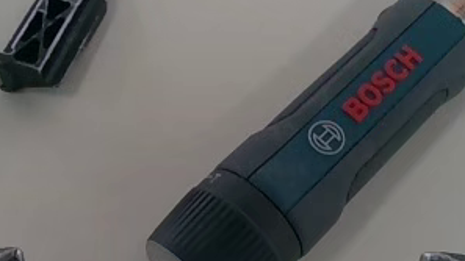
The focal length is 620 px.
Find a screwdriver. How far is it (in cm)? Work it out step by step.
Position in the image: (359, 125)
Opposite edges: (215, 169), (301, 255)
Size in pixels = sqrt((301 - 215)^2 + (255 - 169)^2) = 122 px
True size ≈ 3.6 cm
Depth = focal length * true size / size in pixels = 620 * 3.6 / 122 = 18.3 cm
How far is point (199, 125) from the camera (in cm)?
22.4
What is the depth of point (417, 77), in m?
0.195
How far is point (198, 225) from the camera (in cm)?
17.4
